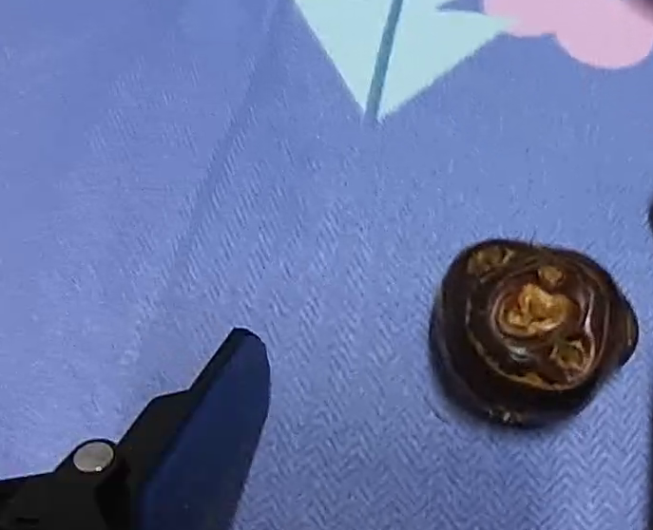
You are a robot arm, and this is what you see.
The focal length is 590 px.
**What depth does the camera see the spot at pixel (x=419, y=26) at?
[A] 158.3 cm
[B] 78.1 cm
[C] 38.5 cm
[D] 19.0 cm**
[D] 19.0 cm

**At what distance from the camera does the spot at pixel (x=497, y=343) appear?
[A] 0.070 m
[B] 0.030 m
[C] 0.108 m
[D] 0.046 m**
[C] 0.108 m

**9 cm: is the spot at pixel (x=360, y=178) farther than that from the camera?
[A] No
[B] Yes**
[B] Yes

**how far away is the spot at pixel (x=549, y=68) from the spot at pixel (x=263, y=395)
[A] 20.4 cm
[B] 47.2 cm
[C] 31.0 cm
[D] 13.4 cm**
[D] 13.4 cm

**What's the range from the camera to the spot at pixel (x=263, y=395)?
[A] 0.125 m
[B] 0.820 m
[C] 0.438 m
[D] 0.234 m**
[A] 0.125 m

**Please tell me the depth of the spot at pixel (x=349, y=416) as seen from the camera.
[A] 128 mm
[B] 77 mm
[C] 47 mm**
[A] 128 mm

